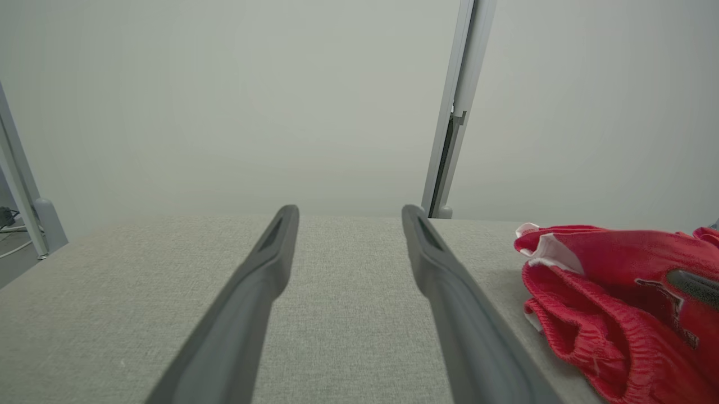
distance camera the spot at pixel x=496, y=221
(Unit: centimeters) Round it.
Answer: about 48 cm
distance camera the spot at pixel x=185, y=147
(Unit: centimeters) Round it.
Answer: about 69 cm
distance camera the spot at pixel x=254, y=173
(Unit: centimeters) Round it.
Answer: about 74 cm
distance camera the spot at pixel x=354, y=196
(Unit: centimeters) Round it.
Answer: about 79 cm
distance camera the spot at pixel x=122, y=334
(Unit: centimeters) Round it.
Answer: about 22 cm
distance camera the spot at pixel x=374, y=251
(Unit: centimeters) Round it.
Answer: about 35 cm
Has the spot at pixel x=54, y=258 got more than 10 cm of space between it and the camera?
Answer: yep
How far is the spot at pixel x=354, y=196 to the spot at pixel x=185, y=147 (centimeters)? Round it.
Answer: about 46 cm
